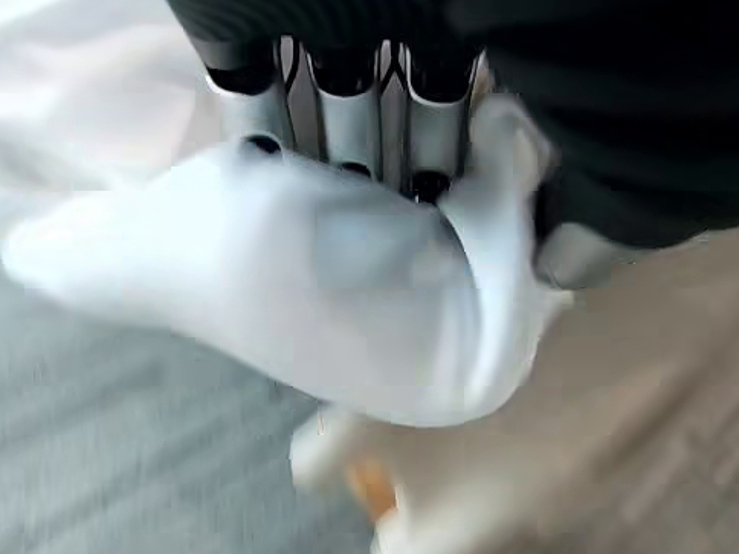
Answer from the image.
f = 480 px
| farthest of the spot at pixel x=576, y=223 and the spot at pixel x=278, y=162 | spot at pixel x=278, y=162 |
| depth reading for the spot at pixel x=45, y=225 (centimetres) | 16.2 |
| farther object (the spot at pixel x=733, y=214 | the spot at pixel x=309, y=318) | spot at pixel x=309, y=318 |
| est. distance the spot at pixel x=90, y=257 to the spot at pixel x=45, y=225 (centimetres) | 2.7 |
